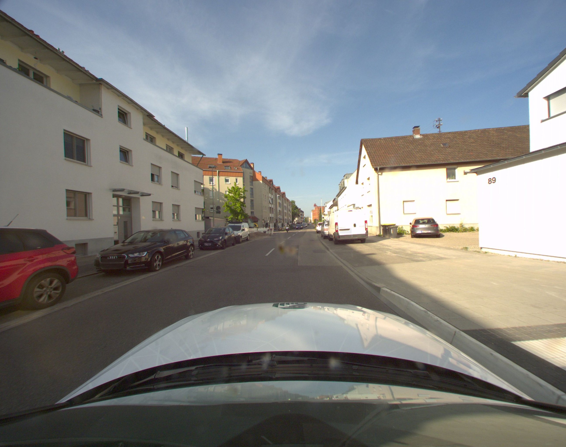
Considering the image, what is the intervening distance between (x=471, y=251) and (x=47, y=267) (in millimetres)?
12477

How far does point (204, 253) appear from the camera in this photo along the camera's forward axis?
11.6 meters

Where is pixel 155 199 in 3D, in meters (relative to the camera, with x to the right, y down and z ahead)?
(-9.73, -1.64, 15.70)

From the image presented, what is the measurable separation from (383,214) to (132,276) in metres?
18.6

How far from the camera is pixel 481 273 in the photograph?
520cm

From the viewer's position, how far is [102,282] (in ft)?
19.2

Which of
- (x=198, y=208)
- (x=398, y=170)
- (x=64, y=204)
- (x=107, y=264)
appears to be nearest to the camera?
(x=107, y=264)

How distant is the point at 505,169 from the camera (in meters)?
7.15

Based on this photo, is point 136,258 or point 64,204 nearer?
point 136,258

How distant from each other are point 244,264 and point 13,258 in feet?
17.8

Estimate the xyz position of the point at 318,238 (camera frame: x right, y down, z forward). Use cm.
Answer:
(314, 162, 2121)

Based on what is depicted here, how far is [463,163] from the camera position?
59.1 feet

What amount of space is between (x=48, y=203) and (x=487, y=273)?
1568 cm

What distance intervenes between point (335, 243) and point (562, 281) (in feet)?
33.6

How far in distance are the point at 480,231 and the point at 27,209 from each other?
1769 cm

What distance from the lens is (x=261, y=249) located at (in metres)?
12.8

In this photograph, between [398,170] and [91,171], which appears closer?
[91,171]

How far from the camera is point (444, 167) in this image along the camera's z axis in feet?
60.0

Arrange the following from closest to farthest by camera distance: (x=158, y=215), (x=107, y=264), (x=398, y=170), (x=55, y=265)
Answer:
(x=55, y=265) < (x=107, y=264) < (x=158, y=215) < (x=398, y=170)

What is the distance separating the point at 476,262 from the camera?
20.7ft

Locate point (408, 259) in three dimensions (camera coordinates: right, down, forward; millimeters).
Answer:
(4493, 1348, 7817)

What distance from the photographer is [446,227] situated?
18.2 meters

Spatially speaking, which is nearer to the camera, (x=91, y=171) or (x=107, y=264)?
(x=107, y=264)
